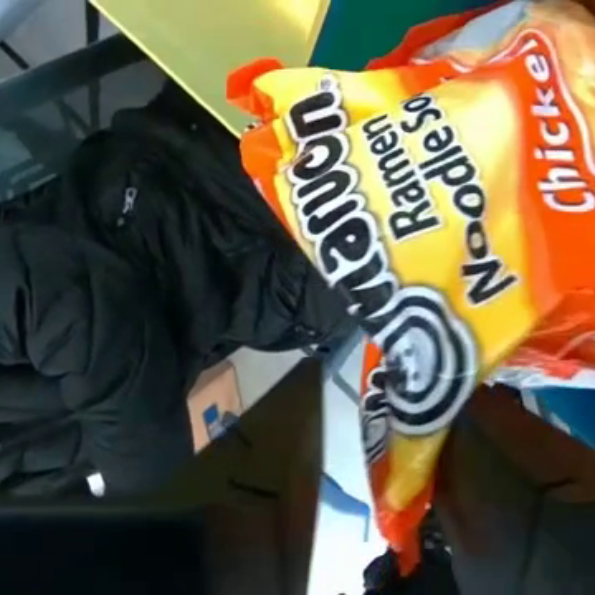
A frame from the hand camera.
The gripper is lined up with the yellow-and-orange ramen noodle packet @ (580, 271) once it moves 3 centimetres to the right and 3 centimetres up.
Looking through the camera, the yellow-and-orange ramen noodle packet @ (580, 271) is about 8 centimetres away.
